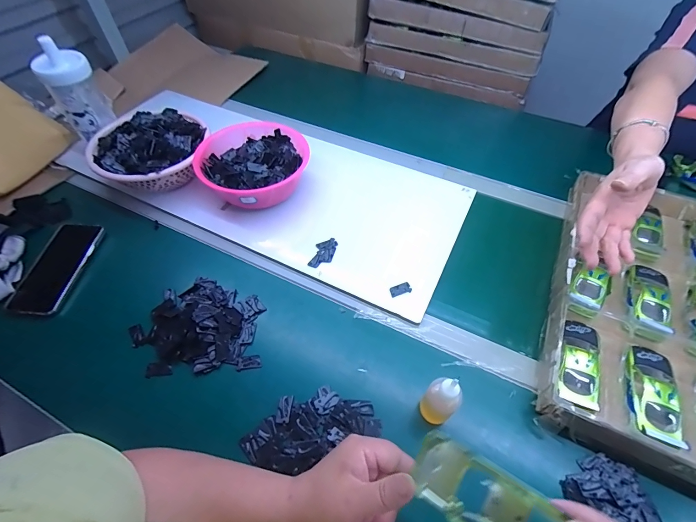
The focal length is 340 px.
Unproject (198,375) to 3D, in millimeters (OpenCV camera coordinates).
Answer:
(-197, 151, 452)

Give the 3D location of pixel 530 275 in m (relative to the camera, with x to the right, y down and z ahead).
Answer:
(0.359, 0.028, 0.674)

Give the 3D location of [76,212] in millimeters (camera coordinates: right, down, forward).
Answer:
(-478, -85, 602)

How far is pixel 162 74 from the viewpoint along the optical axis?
2.910 ft

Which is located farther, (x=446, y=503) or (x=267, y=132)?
(x=267, y=132)

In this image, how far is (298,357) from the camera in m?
0.465

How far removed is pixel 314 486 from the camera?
302 mm

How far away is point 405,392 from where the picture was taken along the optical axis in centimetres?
44.2

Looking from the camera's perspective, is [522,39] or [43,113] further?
[522,39]

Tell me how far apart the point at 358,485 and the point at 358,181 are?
45.4 centimetres

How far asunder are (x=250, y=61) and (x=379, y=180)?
0.643 m

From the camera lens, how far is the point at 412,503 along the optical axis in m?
0.368

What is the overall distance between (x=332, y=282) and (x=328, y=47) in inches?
29.77

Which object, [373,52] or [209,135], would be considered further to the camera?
[373,52]

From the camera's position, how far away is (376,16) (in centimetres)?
87.9

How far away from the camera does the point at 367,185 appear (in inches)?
23.79

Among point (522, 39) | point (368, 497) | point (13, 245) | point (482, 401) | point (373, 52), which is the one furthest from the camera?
point (373, 52)

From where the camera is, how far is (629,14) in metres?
0.793

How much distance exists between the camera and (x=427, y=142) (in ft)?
3.392

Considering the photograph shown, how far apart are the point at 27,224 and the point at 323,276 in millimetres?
507

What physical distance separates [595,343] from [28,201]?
3.090 feet

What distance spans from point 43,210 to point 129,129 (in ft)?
0.677

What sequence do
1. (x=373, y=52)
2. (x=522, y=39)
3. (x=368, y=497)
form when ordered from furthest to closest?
(x=373, y=52) > (x=522, y=39) > (x=368, y=497)
